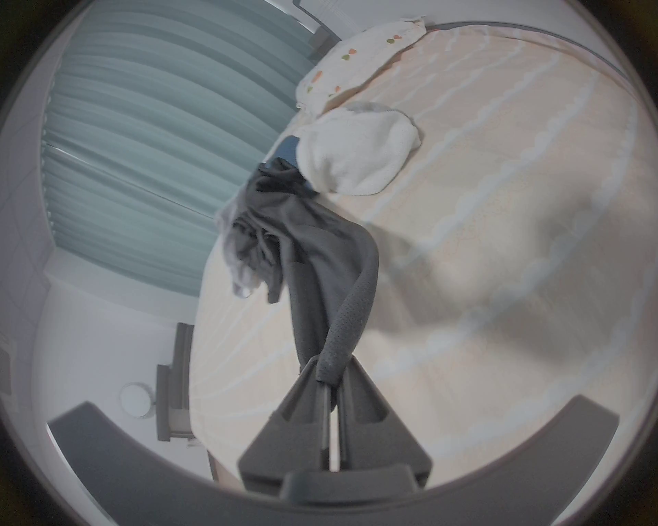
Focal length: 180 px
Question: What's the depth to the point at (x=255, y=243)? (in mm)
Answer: Somewhere near 322 mm.

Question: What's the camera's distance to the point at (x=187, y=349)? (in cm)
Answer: The depth is 191.1 cm.

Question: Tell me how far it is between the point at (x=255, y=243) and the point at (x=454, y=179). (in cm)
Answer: It's about 32.1 cm.

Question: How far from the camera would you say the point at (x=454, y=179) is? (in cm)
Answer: 13.4 cm.

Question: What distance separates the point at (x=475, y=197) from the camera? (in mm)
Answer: Around 116 mm.

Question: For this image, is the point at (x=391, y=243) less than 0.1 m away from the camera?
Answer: No.

